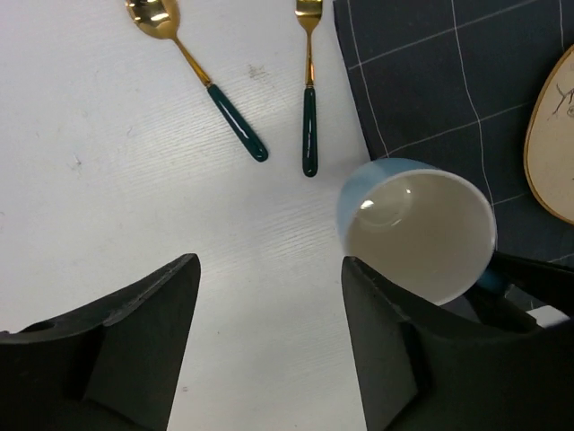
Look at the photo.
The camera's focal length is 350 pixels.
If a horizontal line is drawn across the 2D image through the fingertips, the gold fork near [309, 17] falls above it.
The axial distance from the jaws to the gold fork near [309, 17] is 10 inches.
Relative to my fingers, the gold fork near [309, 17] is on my right.
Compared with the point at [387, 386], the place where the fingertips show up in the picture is higher.
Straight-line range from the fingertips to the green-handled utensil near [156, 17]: 10 inches.
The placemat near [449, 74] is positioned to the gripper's right.
